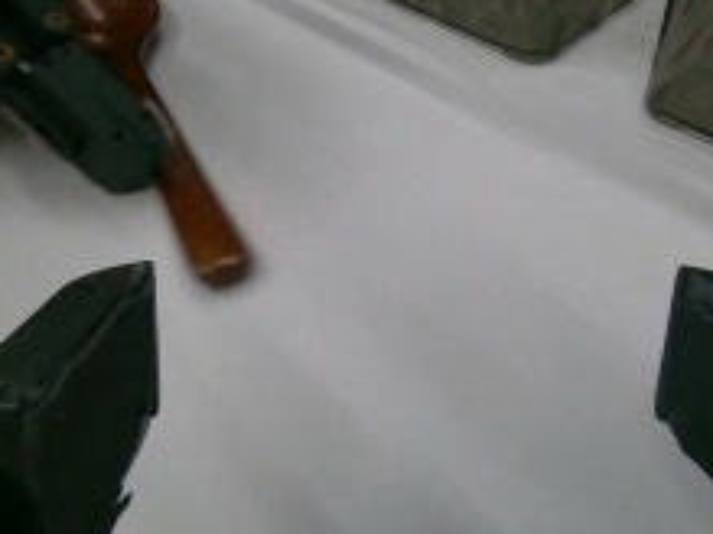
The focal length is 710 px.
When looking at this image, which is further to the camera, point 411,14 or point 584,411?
point 411,14

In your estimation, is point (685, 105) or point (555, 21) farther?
point (555, 21)

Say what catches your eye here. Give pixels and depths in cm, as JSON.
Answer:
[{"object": "spoon", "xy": [196, 210], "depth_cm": 19.1}]

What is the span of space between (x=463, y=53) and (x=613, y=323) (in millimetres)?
118

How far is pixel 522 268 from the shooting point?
176mm

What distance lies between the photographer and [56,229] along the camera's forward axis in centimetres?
20.2

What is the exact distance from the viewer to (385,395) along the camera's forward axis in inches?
6.15

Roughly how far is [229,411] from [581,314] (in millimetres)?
83

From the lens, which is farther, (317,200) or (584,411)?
(317,200)

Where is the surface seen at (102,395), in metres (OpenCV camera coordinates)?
(-0.028, 0.014, 0.076)

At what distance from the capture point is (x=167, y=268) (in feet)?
0.616

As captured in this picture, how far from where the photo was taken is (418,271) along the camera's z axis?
0.179 metres

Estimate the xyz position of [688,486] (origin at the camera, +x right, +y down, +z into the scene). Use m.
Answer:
(0.063, 0.042, 0.137)

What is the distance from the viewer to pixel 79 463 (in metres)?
0.071

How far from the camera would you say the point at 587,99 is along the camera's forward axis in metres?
0.218

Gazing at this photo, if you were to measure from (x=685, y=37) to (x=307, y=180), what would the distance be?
10.9 cm

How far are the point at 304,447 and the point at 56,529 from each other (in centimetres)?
8.6

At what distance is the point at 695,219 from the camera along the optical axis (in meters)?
0.182
